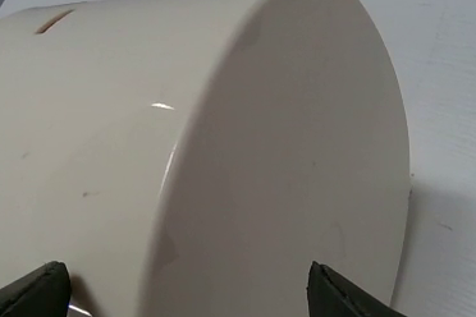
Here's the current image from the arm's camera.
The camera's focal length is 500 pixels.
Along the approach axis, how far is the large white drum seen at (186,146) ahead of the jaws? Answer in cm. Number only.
2.4
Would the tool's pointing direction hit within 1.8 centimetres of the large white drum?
No.
